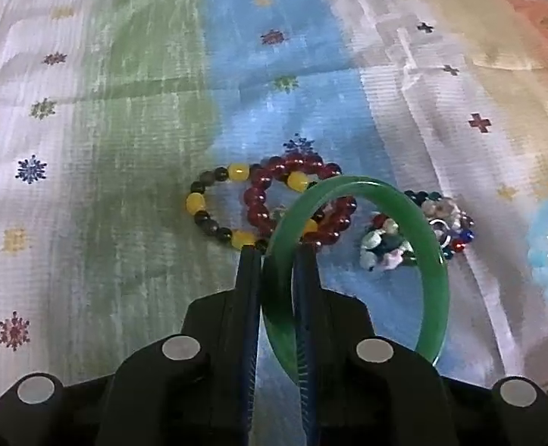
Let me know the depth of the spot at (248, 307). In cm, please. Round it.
10 centimetres.
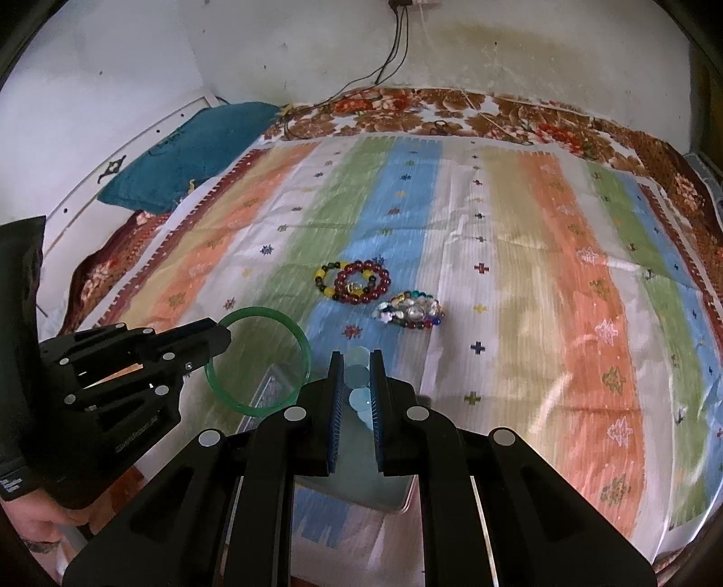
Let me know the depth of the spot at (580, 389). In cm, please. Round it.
22 centimetres.
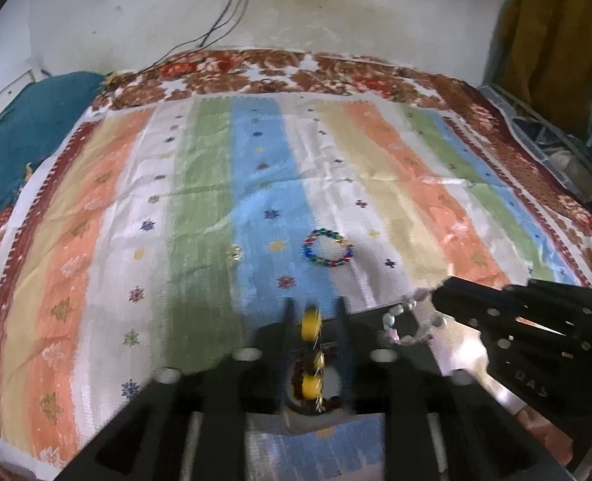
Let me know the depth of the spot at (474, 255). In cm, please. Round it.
37 centimetres.
